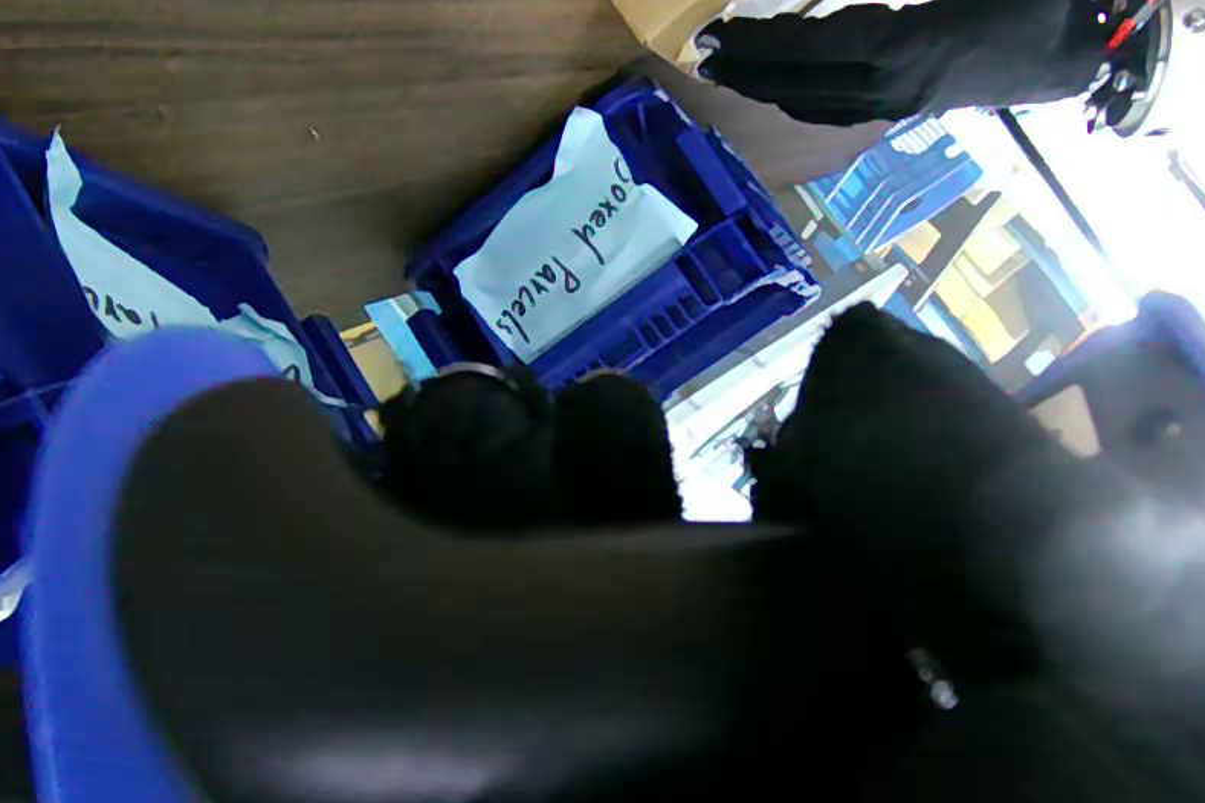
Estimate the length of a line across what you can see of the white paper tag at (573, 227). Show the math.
Actual size ~ 12.4 cm
Opposite edges: (478, 312), (631, 176)
Apparent size = sqrt((631 - 478)**2 + (312 - 176)**2) = 205 px
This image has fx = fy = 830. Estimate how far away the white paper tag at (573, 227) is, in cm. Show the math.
Distance = focal length * actual size / apparent size = 830 * 12.4 / 205 = 50.2 cm
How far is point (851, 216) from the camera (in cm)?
106.2
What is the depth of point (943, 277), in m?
1.08
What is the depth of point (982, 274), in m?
1.08
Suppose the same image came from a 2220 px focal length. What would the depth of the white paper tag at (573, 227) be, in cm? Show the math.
Distance = focal length * actual size / apparent size = 2220 * 12.4 / 205 = 134.3 cm
